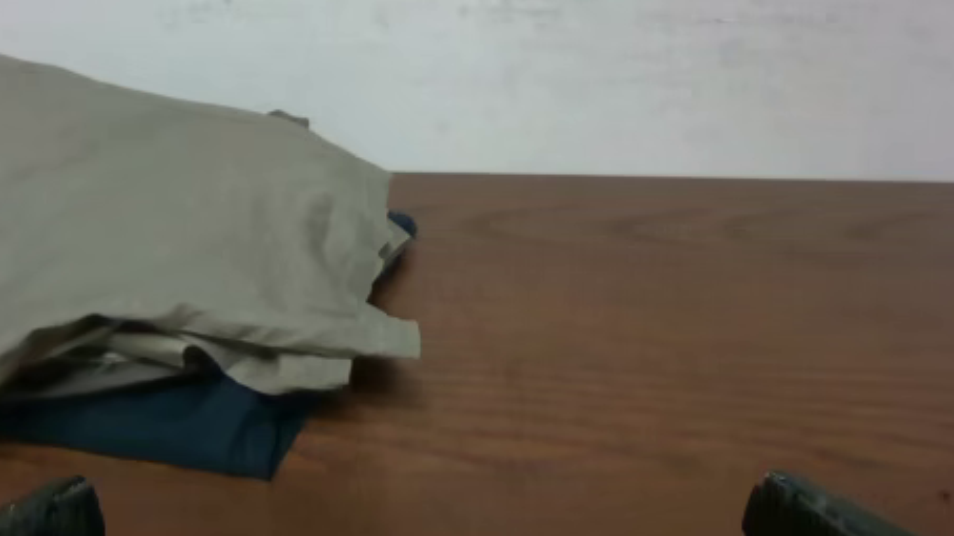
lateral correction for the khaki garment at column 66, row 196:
18.7 centimetres left
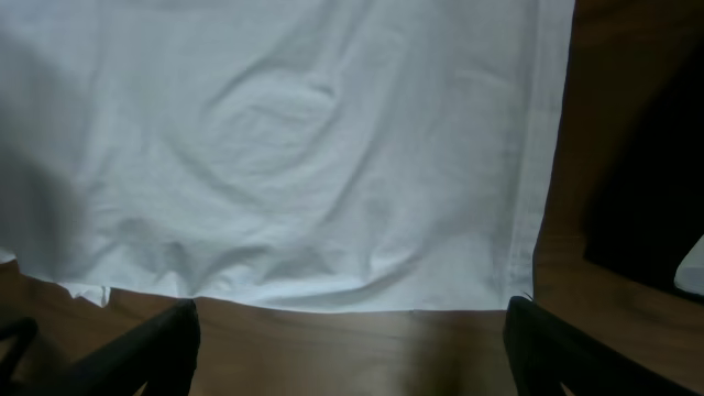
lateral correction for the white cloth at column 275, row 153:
6.1 centimetres left
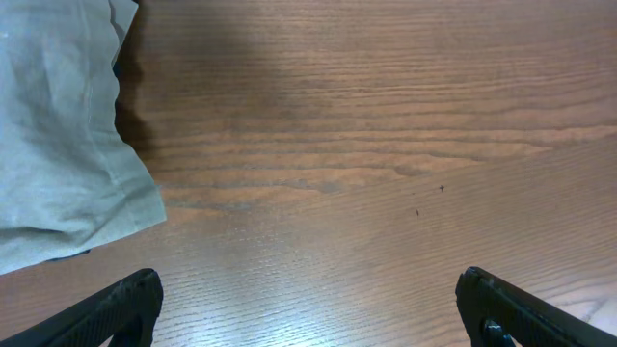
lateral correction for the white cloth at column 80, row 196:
12.6 centimetres left
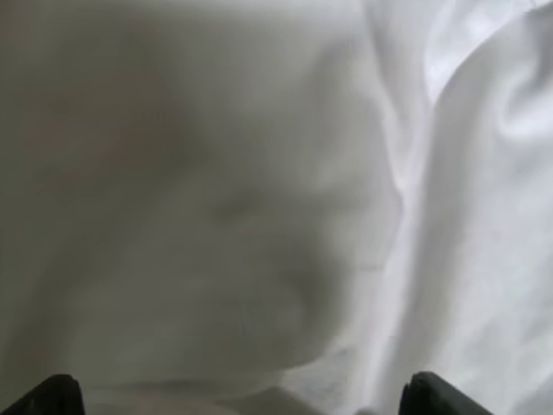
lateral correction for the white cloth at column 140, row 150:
2.3 centimetres left
